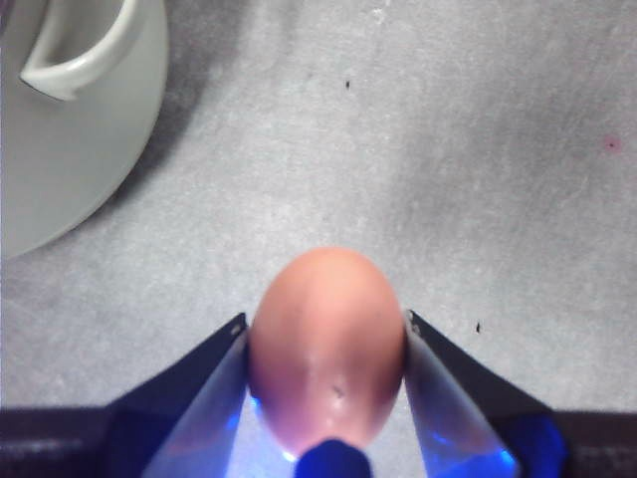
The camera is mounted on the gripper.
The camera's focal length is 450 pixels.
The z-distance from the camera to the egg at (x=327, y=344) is 4 in.
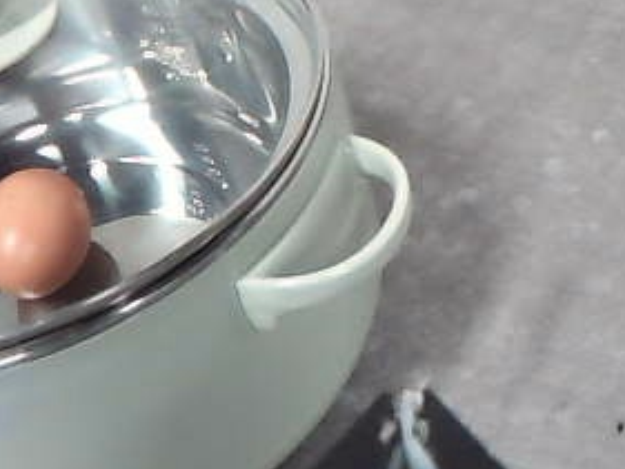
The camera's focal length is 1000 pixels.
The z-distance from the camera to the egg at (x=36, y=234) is 15 in.
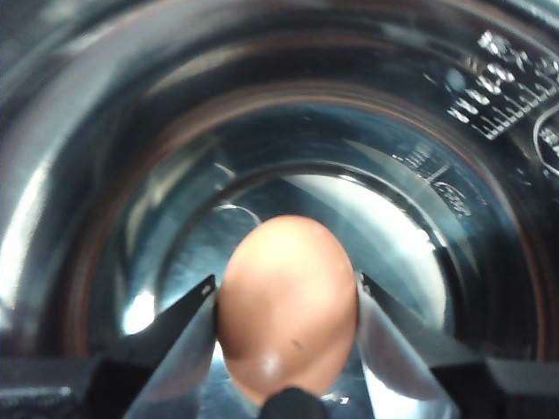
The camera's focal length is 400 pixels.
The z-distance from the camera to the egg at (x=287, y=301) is 4 in.
